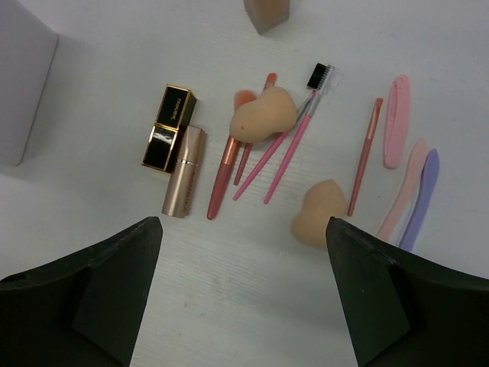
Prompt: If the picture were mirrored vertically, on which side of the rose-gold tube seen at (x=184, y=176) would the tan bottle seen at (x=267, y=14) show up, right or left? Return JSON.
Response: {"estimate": "right"}

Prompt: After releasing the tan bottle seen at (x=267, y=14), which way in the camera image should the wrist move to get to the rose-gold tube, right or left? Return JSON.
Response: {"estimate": "left"}

